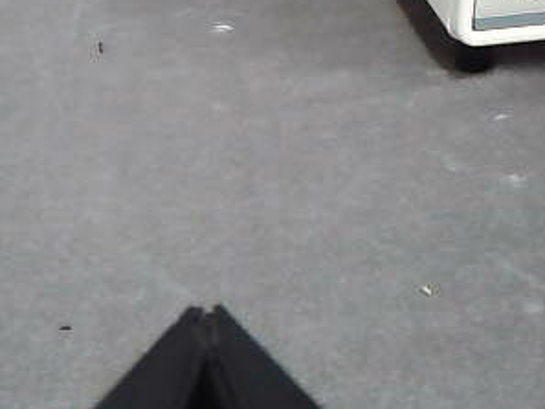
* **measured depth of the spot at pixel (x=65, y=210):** 364 mm
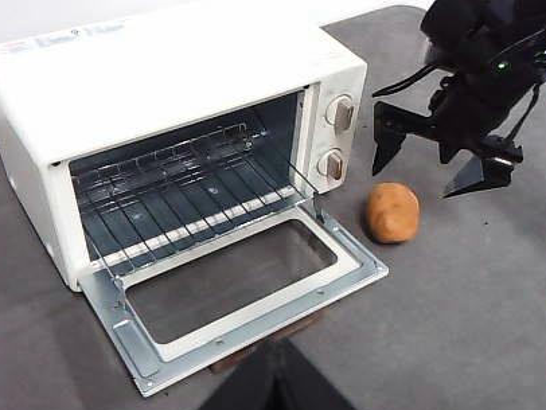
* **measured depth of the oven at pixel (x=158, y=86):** 596 mm
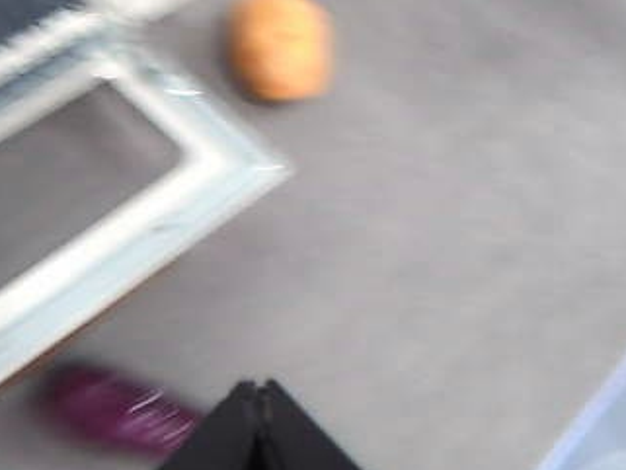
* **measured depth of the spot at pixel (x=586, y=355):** 577 mm
